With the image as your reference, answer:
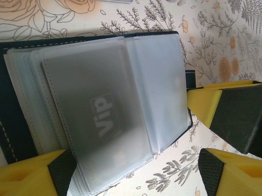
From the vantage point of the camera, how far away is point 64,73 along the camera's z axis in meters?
0.088

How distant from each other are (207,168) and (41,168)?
0.081 meters

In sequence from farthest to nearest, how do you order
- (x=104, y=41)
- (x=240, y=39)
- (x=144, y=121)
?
(x=240, y=39) > (x=144, y=121) > (x=104, y=41)

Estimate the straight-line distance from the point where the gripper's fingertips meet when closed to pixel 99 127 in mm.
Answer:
28

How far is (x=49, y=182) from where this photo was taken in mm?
71

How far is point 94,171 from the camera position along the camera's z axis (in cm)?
10.0

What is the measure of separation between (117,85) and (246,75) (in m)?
0.291

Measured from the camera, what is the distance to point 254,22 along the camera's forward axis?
317mm

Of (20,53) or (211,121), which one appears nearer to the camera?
(20,53)

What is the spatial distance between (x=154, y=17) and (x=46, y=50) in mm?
105

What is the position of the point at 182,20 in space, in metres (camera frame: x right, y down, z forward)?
(0.055, -0.086, 0.174)

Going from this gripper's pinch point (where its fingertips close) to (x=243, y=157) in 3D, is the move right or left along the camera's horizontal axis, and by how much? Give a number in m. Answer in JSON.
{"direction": "right", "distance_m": 0.052}

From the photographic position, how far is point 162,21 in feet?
0.507

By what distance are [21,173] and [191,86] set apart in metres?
0.158

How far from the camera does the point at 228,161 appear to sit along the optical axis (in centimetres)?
7.1

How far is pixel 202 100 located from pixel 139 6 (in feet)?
0.327

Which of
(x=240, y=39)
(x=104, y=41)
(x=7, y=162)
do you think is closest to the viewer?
(x=7, y=162)

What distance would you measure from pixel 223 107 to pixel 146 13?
0.105m

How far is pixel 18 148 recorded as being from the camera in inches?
3.24

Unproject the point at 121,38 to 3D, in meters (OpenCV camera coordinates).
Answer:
(-0.008, -0.042, 0.112)

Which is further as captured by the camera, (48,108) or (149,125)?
(149,125)

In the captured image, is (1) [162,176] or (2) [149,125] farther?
(1) [162,176]

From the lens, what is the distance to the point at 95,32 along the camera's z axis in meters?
0.113

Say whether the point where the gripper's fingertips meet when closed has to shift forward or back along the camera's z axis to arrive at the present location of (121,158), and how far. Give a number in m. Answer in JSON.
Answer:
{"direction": "forward", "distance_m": 0.017}

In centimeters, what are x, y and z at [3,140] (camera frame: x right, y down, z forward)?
(-6.4, 2.1, 7.9)

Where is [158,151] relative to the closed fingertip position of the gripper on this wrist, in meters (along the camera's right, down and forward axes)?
(0.021, 0.012, 0.042)

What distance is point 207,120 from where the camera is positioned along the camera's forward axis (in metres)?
0.139
